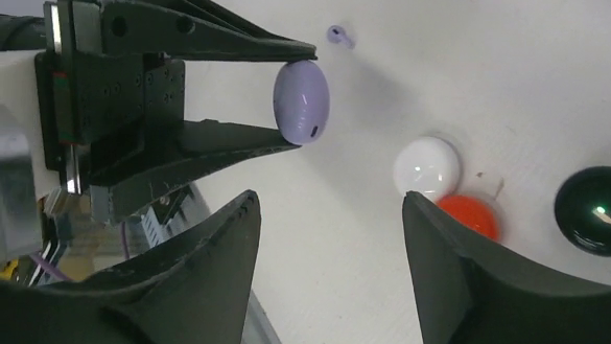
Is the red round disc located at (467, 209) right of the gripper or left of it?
right
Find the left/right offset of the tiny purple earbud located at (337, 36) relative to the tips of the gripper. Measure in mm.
right 3
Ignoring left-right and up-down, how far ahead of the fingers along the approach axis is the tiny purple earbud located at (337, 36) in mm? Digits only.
233
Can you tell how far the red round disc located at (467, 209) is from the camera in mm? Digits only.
263
